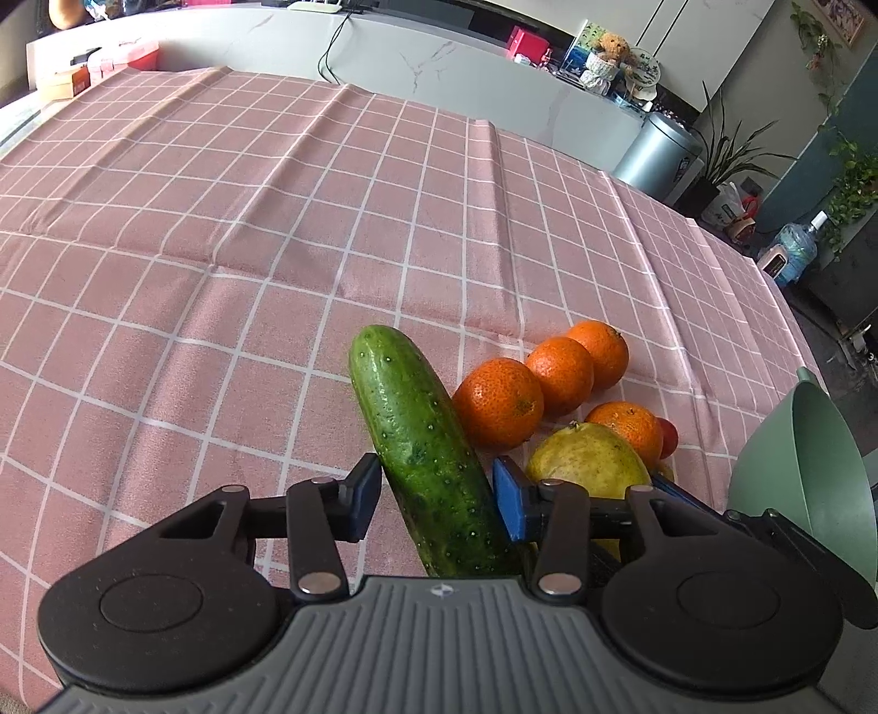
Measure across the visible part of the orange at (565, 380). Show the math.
Physical size ≈ 3.9 cm
Endpoints: (549, 338), (576, 407)
Size in pixels = √((576 - 549)² + (407 - 338)²) = 74 px
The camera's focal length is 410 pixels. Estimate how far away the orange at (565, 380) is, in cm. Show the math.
Depth = focal length · physical size / size in pixels = 410 · 3.9 / 74 = 21.6 cm
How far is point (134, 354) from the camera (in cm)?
16.8
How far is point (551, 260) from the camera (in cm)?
31.6
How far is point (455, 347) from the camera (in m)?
0.234
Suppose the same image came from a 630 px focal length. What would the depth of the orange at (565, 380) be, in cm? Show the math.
Depth = focal length · physical size / size in pixels = 630 · 3.9 / 74 = 33.2 cm
